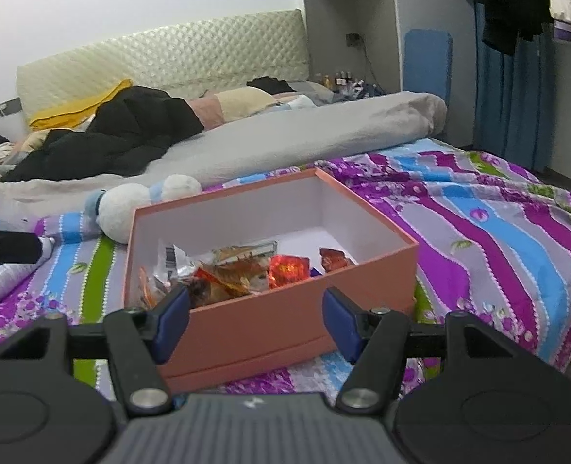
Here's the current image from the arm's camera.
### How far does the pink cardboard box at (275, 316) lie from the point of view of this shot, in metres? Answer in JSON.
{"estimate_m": 0.363}

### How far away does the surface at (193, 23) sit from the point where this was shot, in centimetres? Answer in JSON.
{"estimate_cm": 178.6}

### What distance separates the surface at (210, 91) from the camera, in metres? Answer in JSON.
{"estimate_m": 1.964}

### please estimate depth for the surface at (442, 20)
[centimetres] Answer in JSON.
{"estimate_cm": 182.1}

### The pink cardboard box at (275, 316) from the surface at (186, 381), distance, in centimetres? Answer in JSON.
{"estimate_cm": 12.5}

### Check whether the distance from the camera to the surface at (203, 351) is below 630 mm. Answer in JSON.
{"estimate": true}

